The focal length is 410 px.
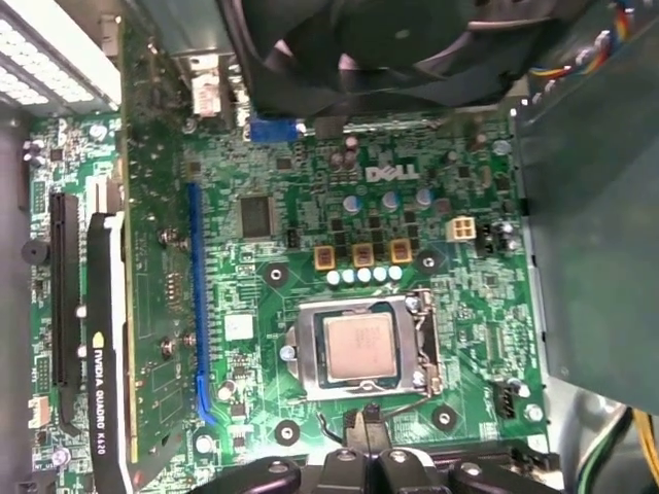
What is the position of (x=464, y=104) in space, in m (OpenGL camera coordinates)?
(0.052, 0.056, -0.154)

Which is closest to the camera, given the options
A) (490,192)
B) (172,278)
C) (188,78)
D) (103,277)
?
(103,277)

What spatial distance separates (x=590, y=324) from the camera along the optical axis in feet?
0.563

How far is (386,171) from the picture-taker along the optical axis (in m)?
0.206

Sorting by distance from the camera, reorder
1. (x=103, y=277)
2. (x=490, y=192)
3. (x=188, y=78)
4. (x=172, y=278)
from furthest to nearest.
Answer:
(x=490, y=192) > (x=188, y=78) > (x=172, y=278) > (x=103, y=277)

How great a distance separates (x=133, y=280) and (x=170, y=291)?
28mm

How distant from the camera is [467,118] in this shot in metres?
0.191

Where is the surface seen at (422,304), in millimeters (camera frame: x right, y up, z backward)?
(45, -25, -197)

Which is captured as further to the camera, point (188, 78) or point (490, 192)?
point (490, 192)

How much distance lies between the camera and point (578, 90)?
0.168m

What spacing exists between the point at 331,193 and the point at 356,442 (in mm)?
119

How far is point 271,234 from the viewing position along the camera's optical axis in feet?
0.660

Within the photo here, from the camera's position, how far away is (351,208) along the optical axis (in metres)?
0.196

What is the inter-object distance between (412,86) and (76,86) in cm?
14.8

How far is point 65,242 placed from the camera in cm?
18.8

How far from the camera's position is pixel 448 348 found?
19.8cm

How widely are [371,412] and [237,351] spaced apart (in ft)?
0.255

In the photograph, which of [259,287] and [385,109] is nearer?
[385,109]

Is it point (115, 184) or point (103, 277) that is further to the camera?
point (115, 184)

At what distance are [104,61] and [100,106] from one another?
0.135ft

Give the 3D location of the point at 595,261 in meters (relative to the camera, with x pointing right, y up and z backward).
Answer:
(0.109, -0.004, -0.166)

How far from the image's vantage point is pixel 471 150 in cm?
20.7

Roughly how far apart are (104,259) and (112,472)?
0.065 meters
